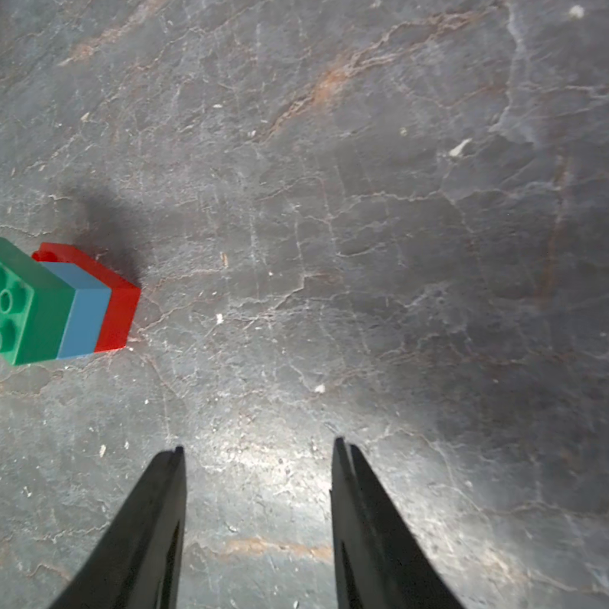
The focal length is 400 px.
is the green brick at (x=14, y=300) over 0.05 m off the gripper axis? -> yep
quick check: the long red studded plastic brick at (x=53, y=252) to the left of gripper? -> yep
